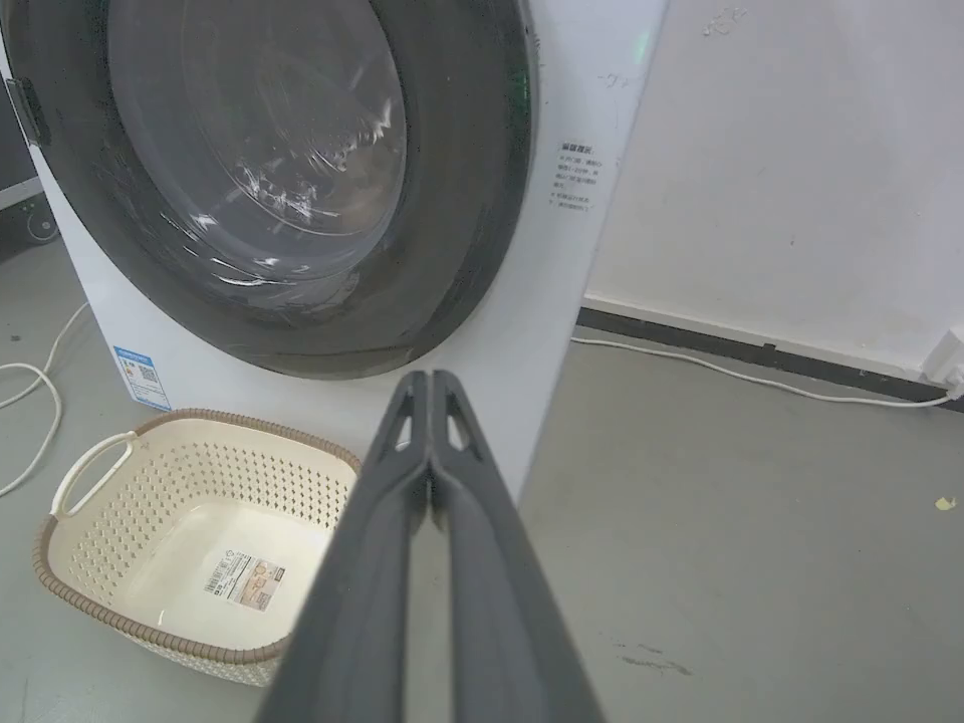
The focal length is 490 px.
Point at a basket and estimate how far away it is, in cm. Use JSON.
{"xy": [181, 553], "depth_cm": 60.8}
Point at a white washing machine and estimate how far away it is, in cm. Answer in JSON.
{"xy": [327, 164], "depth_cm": 45.4}
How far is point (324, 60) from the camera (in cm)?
39.5
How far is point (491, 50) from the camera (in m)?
0.283
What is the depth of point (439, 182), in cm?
34.7
